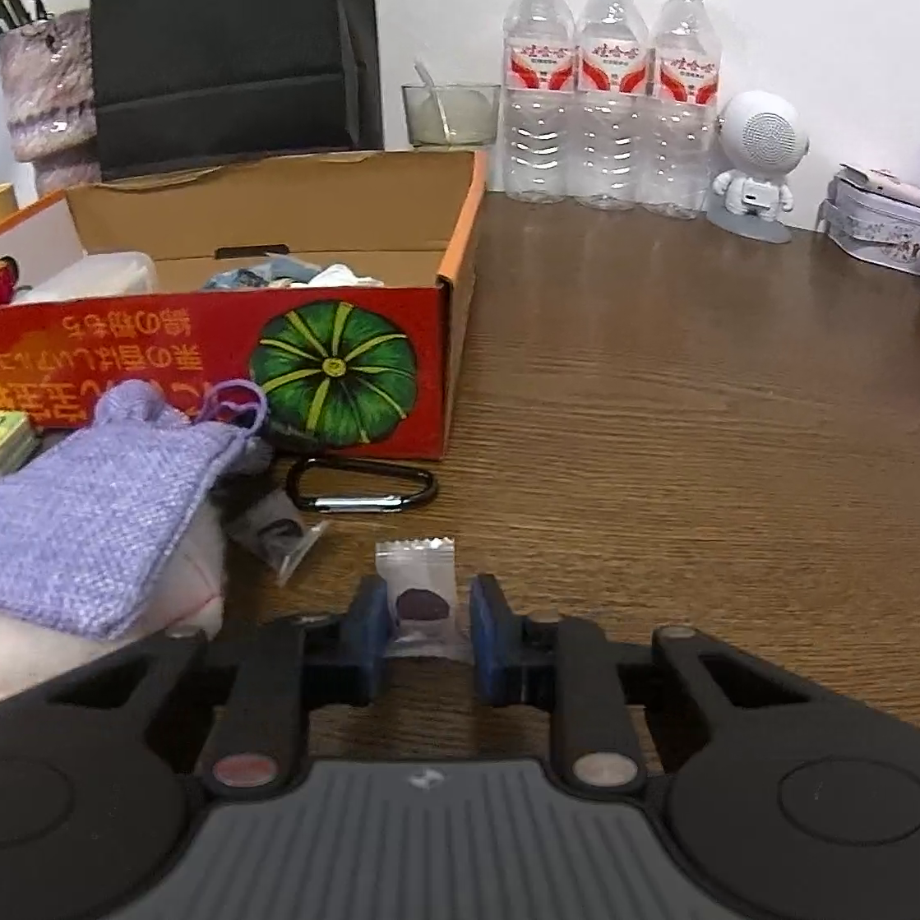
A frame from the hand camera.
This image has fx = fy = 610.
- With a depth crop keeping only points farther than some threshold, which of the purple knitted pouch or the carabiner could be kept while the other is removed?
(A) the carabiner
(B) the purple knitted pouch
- A
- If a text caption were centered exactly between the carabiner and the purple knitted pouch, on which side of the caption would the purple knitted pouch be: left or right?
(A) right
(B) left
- B
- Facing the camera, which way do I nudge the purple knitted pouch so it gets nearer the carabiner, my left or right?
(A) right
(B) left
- B
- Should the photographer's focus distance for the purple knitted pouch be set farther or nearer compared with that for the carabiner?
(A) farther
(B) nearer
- B
